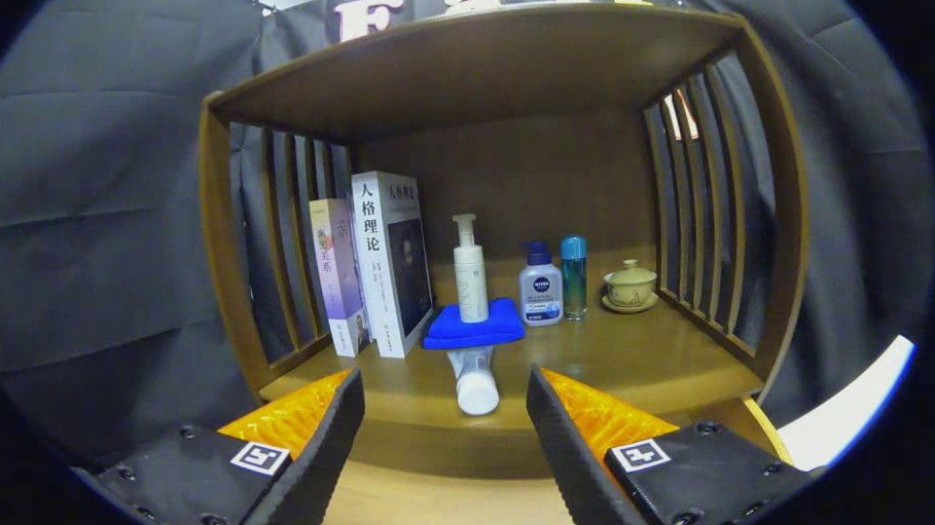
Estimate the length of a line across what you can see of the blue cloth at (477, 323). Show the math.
Real size ≈ 12.6 cm
Edges: (428, 331), (519, 318)
Size in the image = √((519 − 428)² + (331 − 318)²) = 92 px
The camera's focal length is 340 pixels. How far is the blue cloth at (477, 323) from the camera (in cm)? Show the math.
Depth = focal length × real size ÷ size in the image = 340 × 12.6 ÷ 92 = 46.6 cm
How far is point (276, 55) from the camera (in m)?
0.95
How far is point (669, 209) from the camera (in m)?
0.46
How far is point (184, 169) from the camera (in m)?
0.69
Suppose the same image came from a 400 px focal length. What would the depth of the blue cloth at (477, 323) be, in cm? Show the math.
Depth = focal length × real size ÷ size in the image = 400 × 12.6 ÷ 92 = 54.8 cm
